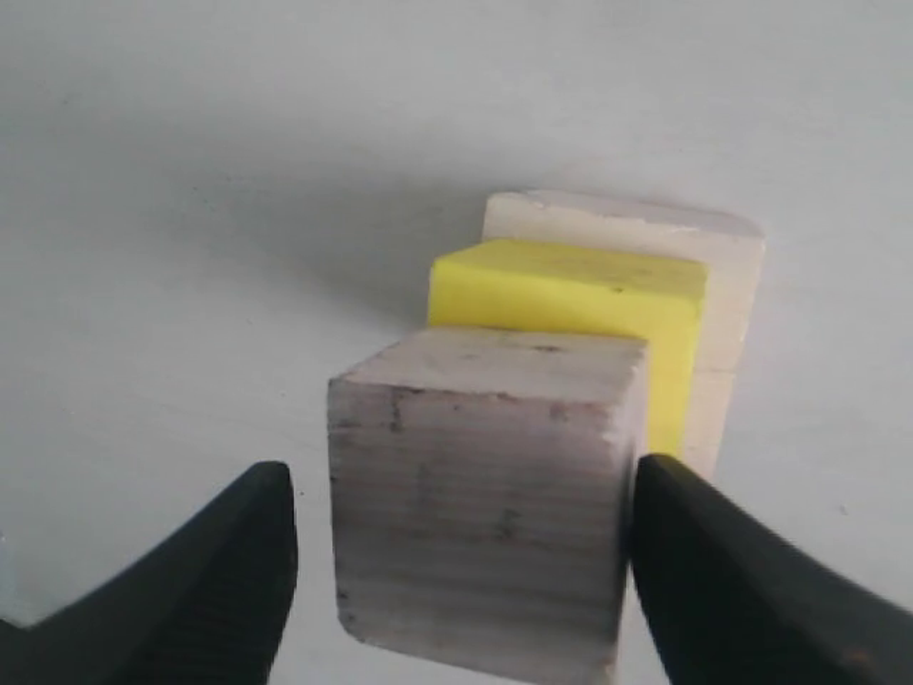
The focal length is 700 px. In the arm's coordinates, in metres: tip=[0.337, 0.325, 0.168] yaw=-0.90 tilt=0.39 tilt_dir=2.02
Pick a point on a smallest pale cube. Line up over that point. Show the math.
Smallest pale cube: pixel (487, 445)
Where the gripper would land: (463, 511)
Gap right in the image: about 0.004 m
Gap up in the image: about 0.013 m
Image right, in the arm's axes = (cos(yaw), sin(yaw)) = (cos(-0.90), sin(-0.90)) = (0.622, -0.783)
Image up, in the arm's axes = (-sin(yaw), cos(yaw)) = (0.783, 0.622)
Move = gap right * image right + gap up * image up = 0.004 * (0.622, -0.783) + 0.013 * (0.783, 0.622) = (0.013, 0.005) m
Goal = tip + move = (0.337, 0.325) + (0.013, 0.005) = (0.350, 0.330) m
Distance to move = sqrt(0.013^2 + 0.005^2) = 0.014 m
Lined up before moving (within 0.02 m)? 0.014 < 0.02, so yes
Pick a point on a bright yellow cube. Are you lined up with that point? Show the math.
Bright yellow cube: pixel (500, 284)
Where the gripper would land: (463, 511)
Gap right in the image: about -0.010 m (as if seen from straight overhead; perspective puts the point's pixel right of the landing spot)
Gap up in the image: about 0.028 m
Image right, in the arm's axes = (cos(yaw), sin(yaw)) = (cos(-0.90), sin(-0.90)) = (0.622, -0.783)
Image up, in the arm's axes = (-sin(yaw), cos(yaw)) = (0.783, 0.622)
Move = gap right * image right + gap up * image up = -0.010 * (0.622, -0.783) + 0.028 * (0.783, 0.622) = (0.016, 0.025) m
Goal = tip + move = (0.337, 0.325) + (0.016, 0.025) = (0.353, 0.350) m
Distance to move = sqrt(0.016^2 + 0.025^2) = 0.030 m
Lined up (within 0.02 m)? 0.030 >= 0.02, so no
